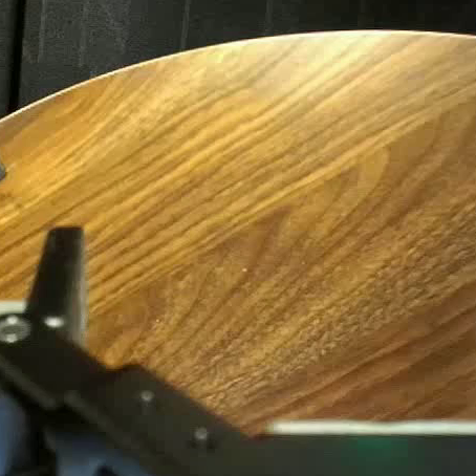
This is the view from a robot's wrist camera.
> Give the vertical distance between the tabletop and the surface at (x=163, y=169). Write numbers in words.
zero centimetres
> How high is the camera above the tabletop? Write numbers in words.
thirty-six centimetres
